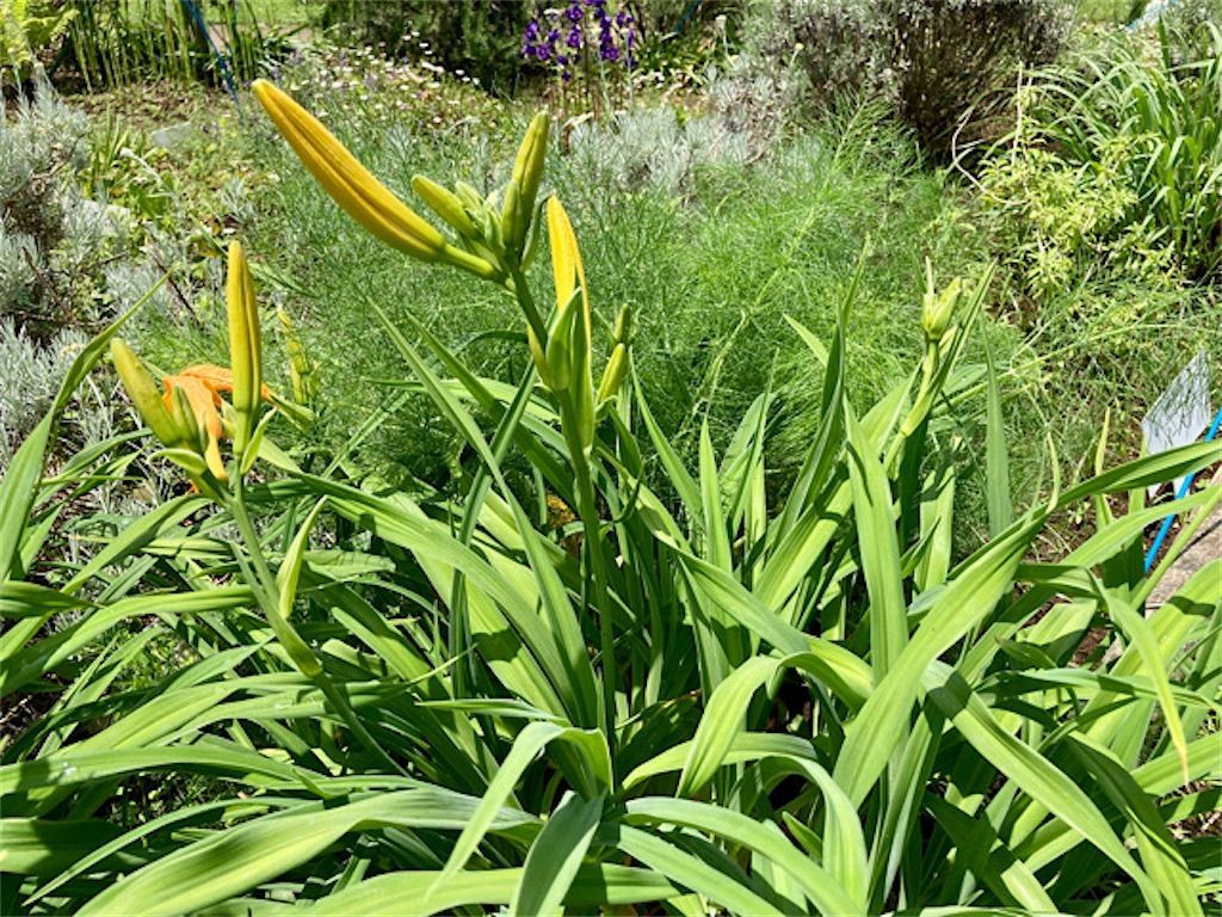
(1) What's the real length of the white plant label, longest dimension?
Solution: Estimated 13 cm.
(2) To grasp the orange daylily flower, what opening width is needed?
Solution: Around 7 cm, I'd say.
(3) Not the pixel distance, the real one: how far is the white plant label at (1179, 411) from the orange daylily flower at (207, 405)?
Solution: Estimated: 87 cm.
